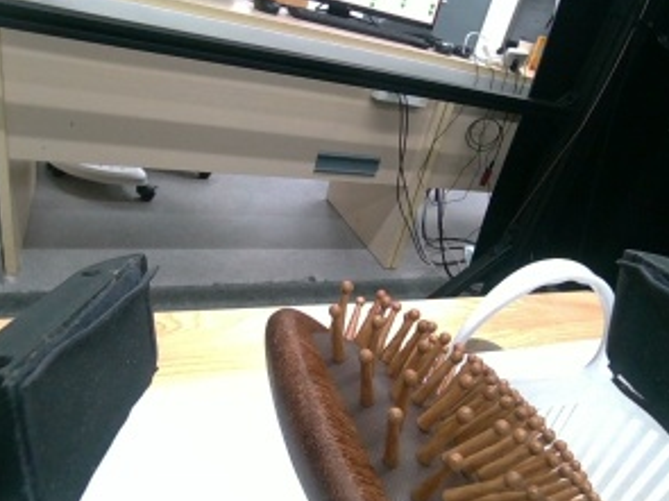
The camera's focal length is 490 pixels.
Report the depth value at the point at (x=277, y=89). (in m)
about 1.262 m
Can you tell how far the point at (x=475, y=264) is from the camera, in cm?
about 148.4 cm
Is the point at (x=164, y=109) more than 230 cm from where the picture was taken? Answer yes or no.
no
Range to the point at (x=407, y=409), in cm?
about 9.3 cm
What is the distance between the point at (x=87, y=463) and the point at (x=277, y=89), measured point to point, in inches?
about 50.3 in
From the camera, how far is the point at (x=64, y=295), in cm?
about 7.4 cm
